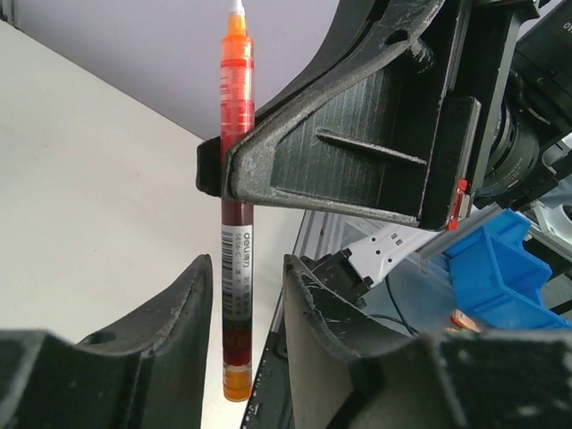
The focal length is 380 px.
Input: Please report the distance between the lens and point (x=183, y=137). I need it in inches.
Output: Its depth is about 29.5 inches.
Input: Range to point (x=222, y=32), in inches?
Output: Roughly 27.1 inches from the viewpoint.
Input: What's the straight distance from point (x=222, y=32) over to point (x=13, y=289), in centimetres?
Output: About 53.6 centimetres apart.
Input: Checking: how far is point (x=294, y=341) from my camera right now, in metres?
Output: About 0.087 metres from the camera.
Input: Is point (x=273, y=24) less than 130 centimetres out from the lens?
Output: yes
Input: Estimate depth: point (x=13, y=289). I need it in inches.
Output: I'd say 17.2 inches.
